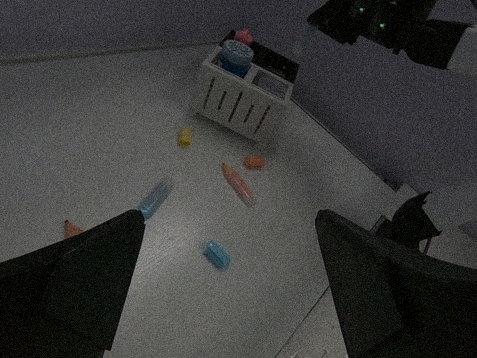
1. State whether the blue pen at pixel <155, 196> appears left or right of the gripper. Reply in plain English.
With the gripper as reference, the blue pen at pixel <155, 196> sits to the left.
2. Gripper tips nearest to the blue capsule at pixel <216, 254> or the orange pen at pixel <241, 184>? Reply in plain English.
Out of the blue capsule at pixel <216, 254> and the orange pen at pixel <241, 184>, the TCP is closer to the blue capsule.
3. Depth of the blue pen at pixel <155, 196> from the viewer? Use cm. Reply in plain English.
From the viewpoint of this photo, the blue pen at pixel <155, 196> is 48 cm away.
